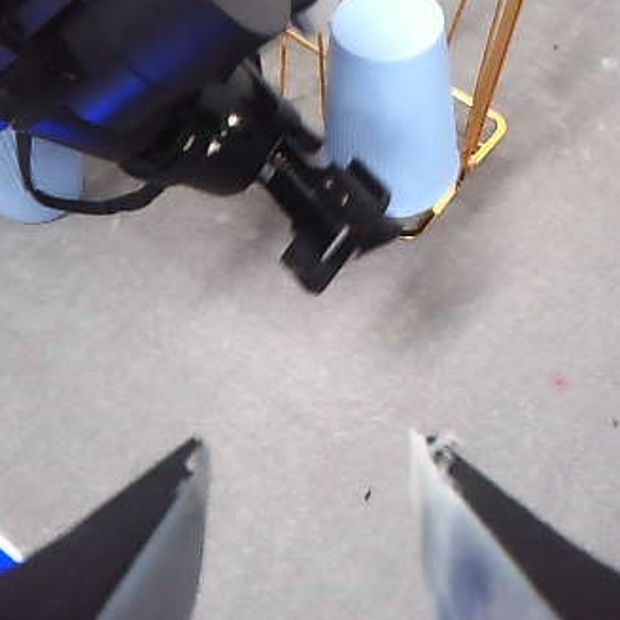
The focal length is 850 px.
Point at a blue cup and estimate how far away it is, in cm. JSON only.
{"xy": [390, 61], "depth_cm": 40.6}
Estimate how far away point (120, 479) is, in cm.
44.5
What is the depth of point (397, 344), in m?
0.497
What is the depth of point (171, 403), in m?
0.468
